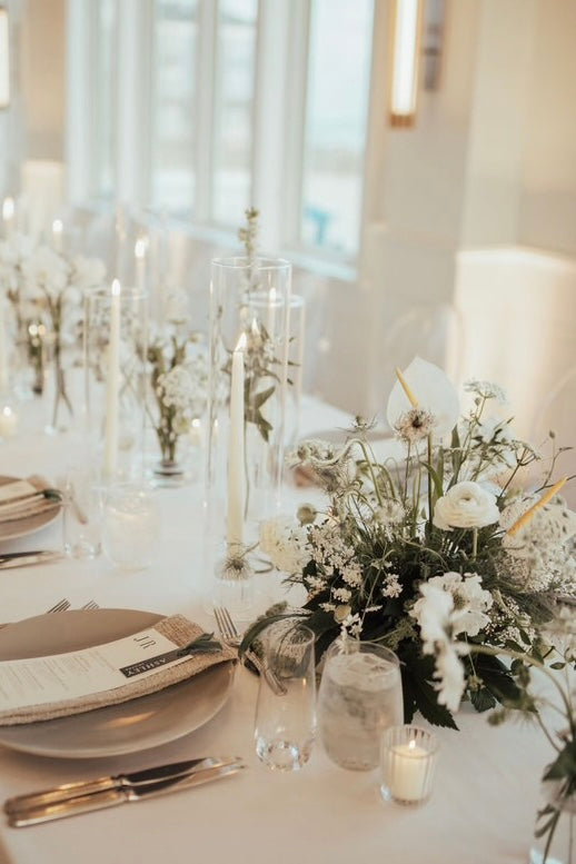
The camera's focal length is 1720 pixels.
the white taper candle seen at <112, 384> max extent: 0.2 m
